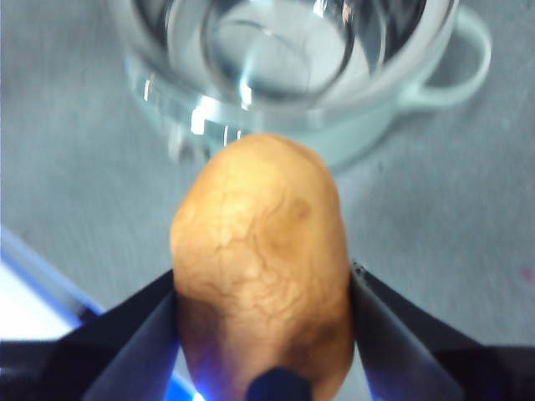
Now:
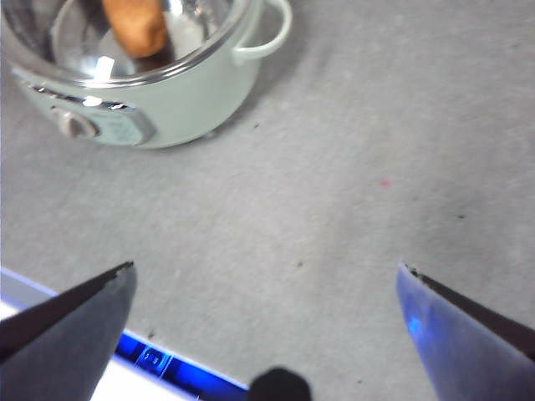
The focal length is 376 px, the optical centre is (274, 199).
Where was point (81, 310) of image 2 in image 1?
on the gripper
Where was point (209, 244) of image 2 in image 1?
hidden
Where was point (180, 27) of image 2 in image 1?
[319, 29]
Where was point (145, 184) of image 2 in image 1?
hidden
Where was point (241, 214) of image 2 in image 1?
hidden
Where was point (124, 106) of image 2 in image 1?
hidden
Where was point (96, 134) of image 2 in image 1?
[206, 160]
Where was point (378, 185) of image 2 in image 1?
[519, 273]
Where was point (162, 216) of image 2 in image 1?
hidden
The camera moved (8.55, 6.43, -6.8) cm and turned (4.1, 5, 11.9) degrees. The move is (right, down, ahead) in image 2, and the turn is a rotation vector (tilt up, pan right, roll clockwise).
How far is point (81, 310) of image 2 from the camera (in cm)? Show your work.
In image 1: it moves with the camera, so can't triangulate
Depth by eye: about 8.0 cm
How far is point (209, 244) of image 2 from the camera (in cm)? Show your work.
In image 1: hidden, so can't triangulate
Depth by eye: about 39.9 cm
